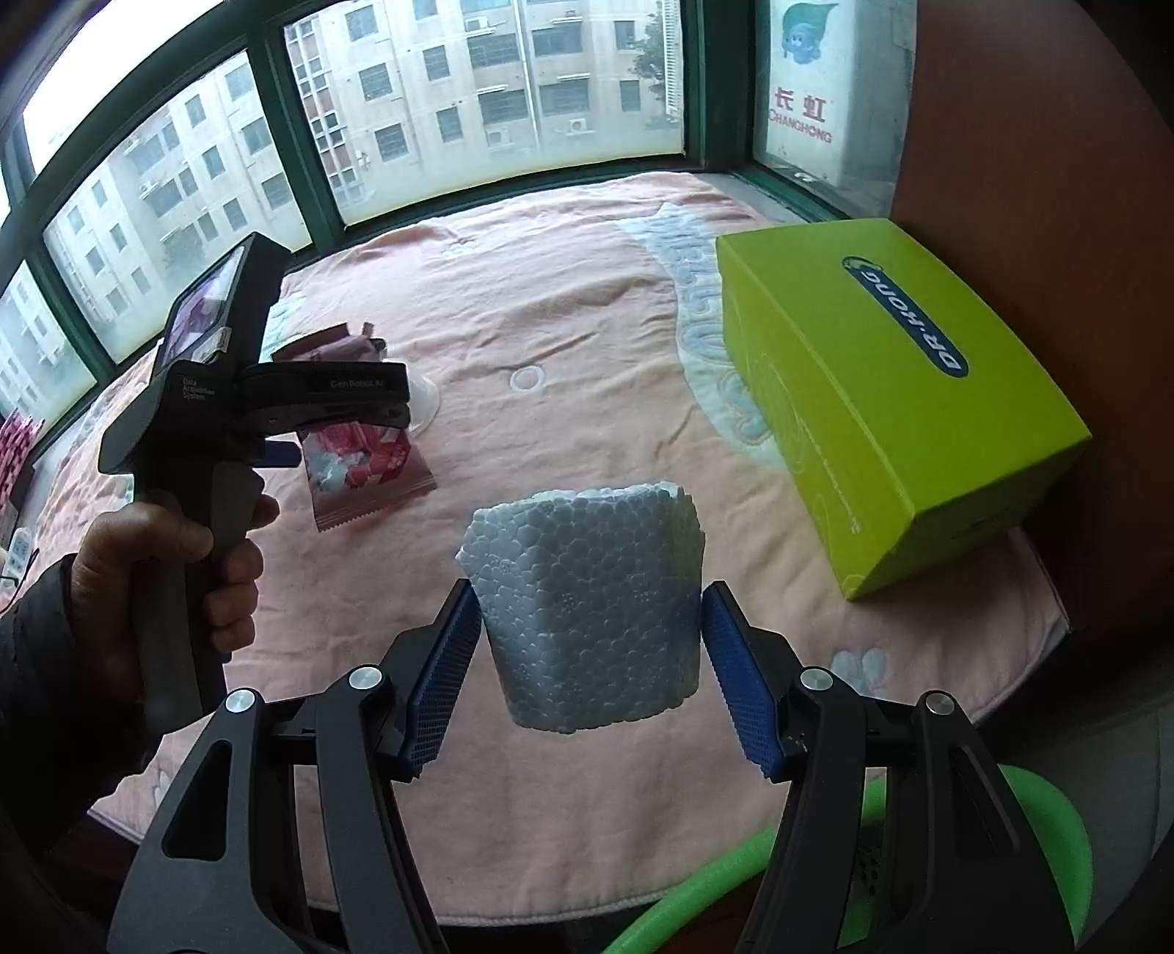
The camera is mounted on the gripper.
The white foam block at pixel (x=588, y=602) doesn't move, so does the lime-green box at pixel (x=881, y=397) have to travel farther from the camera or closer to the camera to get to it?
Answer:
closer
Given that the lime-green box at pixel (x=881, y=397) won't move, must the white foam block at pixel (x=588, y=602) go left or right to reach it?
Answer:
right
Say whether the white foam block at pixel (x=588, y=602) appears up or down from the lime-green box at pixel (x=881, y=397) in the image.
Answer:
down
